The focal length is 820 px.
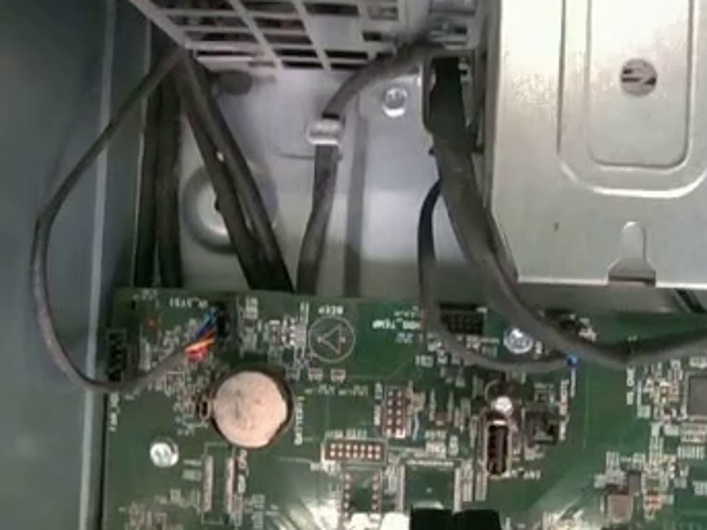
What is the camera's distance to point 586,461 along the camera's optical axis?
218mm

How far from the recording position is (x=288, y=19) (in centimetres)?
17.8

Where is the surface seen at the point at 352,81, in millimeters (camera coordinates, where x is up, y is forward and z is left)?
(50, 221, 0)

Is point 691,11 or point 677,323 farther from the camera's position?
point 677,323

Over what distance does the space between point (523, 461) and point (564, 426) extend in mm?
15

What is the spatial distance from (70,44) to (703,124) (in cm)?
14.4

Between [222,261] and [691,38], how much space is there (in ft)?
0.485

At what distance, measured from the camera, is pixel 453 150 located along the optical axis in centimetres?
15.1

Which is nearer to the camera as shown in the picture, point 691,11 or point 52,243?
point 691,11

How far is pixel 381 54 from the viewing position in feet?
0.672

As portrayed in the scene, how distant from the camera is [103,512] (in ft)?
0.747

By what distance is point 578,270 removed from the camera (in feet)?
0.449

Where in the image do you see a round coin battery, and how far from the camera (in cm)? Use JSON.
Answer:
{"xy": [249, 405], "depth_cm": 21.8}

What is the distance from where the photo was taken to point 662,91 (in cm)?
13.5

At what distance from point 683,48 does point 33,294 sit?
0.144 metres

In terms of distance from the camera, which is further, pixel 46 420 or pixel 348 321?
pixel 348 321

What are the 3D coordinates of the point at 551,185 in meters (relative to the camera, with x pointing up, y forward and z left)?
(0.013, 0.137, -0.034)

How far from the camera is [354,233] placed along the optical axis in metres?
0.236
